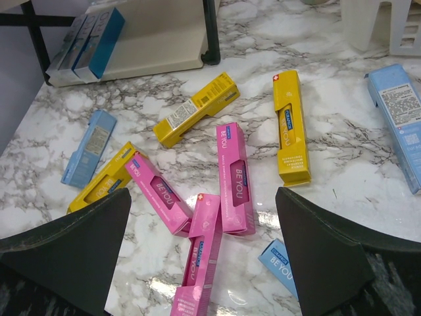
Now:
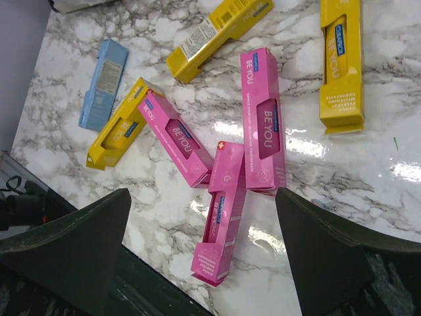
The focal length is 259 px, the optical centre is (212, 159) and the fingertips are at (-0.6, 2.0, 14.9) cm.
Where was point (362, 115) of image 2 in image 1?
[309, 172]
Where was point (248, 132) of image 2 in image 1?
[224, 185]
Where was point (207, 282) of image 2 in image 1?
out of view
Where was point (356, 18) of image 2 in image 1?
[298, 106]
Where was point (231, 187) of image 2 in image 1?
[209, 232]
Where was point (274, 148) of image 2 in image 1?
[244, 199]
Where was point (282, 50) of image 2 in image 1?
[247, 125]
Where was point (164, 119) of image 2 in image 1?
[149, 176]
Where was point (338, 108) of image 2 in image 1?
[291, 166]
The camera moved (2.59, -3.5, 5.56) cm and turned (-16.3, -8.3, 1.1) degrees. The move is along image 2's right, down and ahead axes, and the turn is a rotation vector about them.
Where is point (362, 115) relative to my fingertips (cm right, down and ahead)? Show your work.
In image 1: (309, 172)
Lens distortion: small
Without the rotation = (309, 172) rotated by (16.3, 8.3, -1.1) degrees = (358, 93)
Parallax in y = 93 - 115 = -22 px
Pixels from centre = 93 - 159 = -66 px
Depth = (focal length * move down - pixels from centre * move ahead) / parallax = (259 * (-3.5) - (-66) * 5.56) / (-22) = (-906.5 - (-366.96)) / (-22) = -539.54 / (-22) = 24.5 cm
Right of the camera ~ 14.4 cm
Down from the camera ~ -4.2 cm
Offset = (right, down, depth) - fingertips = (14.4, -4.2, 24.5) - (-0.6, 2.0, 14.9) = (15.0, -6.2, 9.6) cm
If I closed now, would that point be between the fingertips? no
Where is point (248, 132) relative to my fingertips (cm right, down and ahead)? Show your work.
In image 1: (224, 185)
Lens distortion: small
Without the rotation = (224, 185) rotated by (16.3, 8.3, -1.1) degrees = (263, 110)
Parallax in y = 110 - 132 = -22 px
Pixels from centre = 110 - 159 = -49 px
Depth = (focal length * move down - pixels from centre * move ahead) / parallax = (259 * (-3.5) - (-49) * 5.56) / (-22) = (-906.5 - (-272.44)) / (-22) = -634.06 / (-22) = 28.8 cm
Right of the camera = (x - centre x) * depth / focal length = (248 - 212) * 28.8 / 259 = 4.0 cm
Down from the camera = (y - centre y) * depth / focal length = (132 - 159) * 28.8 / 259 = -3.0 cm
Offset = (right, down, depth) - fingertips = (4.0, -3.0, 28.8) - (-0.6, 2.0, 14.9) = (4.6, -5.0, 13.9) cm
If I closed now, would that point be between the fingertips? no
